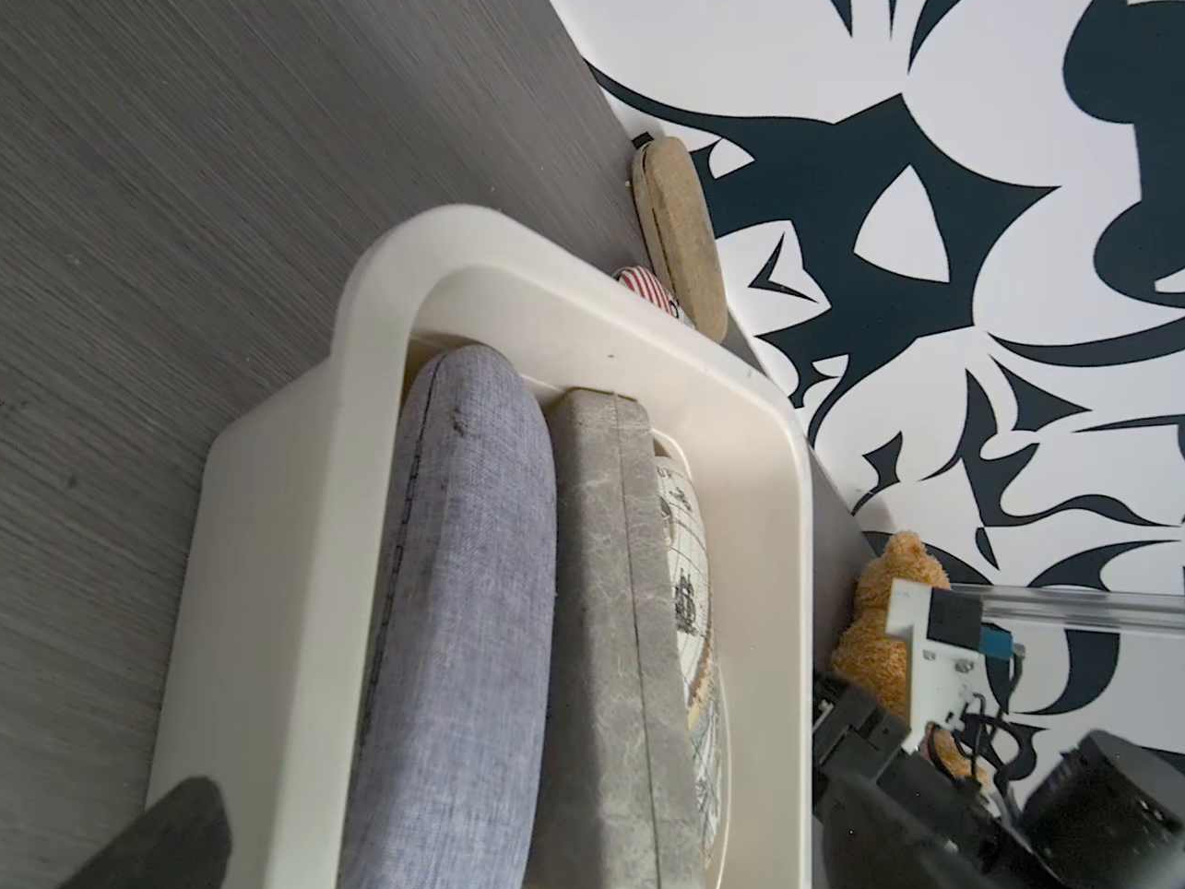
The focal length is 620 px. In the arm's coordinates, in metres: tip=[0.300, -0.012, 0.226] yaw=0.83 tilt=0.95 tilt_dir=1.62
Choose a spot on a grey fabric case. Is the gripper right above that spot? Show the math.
Grey fabric case: pixel (618, 819)
Where the gripper would land: (140, 666)
Offset right in the picture ≈ 0.077 m
Offset up in the picture ≈ -0.030 m
Picture right, in the arm's axes = (cos(yaw), sin(yaw)) = (cos(0.83), sin(0.83)) = (0.675, 0.738)
Picture up, in the arm's axes = (-sin(yaw), cos(yaw)) = (-0.738, 0.675)
Move = offset right × picture right + offset up × picture up = 0.077 × (0.675, 0.738) + (-0.030) × (-0.738, 0.675) = (0.074, 0.037) m
Goal = tip + move = (0.300, -0.012) + (0.074, 0.037) = (0.374, 0.025) m
Length of the move = √(0.074² + 0.037²) = 0.083 m
Lined up (within 0.02 m)? 0.083 ≥ 0.02, so no
